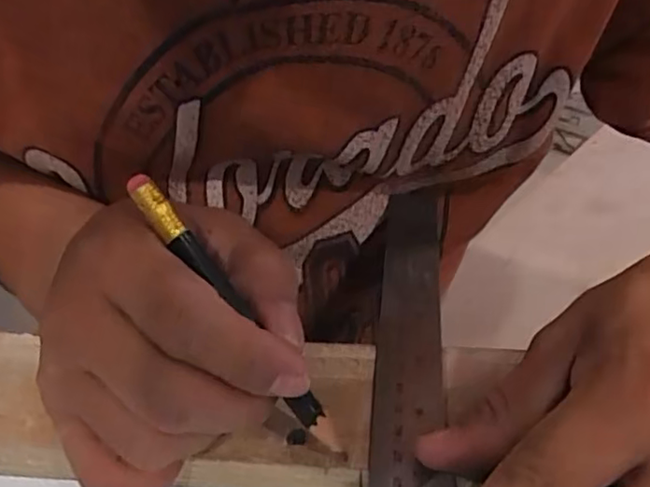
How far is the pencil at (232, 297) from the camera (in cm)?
19.5
